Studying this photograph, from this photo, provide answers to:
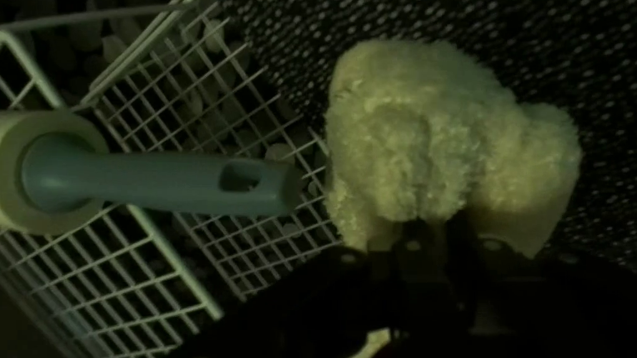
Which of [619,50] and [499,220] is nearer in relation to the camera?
[499,220]

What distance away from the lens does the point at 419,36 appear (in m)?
0.327

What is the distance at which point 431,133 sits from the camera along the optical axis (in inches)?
5.47

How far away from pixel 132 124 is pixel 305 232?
0.236m

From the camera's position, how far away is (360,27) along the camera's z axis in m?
0.340

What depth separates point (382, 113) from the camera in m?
0.143

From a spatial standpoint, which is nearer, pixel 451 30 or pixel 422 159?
pixel 422 159

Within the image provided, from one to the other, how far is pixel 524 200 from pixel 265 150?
34.7 cm

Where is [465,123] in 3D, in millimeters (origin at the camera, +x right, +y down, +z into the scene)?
(45, -17, 138)

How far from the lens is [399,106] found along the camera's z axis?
142 millimetres

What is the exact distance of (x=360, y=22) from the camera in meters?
0.337

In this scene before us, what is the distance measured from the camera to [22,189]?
217 mm

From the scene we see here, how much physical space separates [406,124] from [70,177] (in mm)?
156

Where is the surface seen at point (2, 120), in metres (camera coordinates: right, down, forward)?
(-0.146, -0.027, 0.220)

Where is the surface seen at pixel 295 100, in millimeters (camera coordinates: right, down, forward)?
(-21, -70, 410)

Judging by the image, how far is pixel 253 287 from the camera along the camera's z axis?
1.896 ft

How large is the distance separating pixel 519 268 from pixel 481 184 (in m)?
0.039

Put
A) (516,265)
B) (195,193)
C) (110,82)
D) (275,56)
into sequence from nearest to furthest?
1. (516,265)
2. (195,193)
3. (275,56)
4. (110,82)

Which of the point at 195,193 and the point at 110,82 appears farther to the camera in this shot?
the point at 110,82

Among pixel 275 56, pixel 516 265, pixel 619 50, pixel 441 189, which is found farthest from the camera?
pixel 275 56

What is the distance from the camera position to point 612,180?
1.085 feet

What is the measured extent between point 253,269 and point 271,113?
0.210 m
